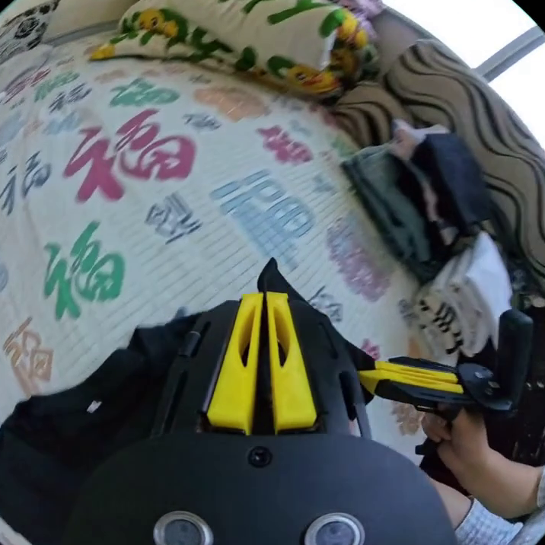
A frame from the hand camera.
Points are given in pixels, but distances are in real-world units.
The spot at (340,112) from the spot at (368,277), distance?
About 625 millimetres apart.
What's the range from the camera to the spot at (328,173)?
Close to 477 millimetres.
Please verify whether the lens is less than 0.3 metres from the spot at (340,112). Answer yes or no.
no
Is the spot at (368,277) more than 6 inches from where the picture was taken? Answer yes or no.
yes
